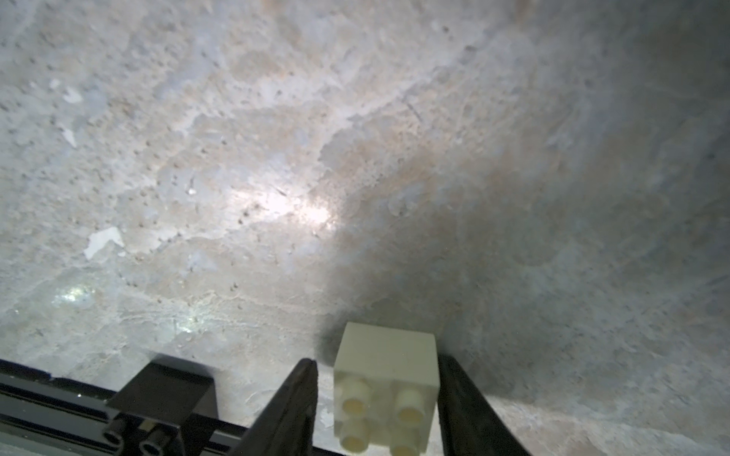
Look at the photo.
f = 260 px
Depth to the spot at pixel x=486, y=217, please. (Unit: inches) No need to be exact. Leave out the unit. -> 3
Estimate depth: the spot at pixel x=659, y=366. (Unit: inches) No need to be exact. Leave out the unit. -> 4
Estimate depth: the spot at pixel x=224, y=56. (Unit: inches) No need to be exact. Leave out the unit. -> 3
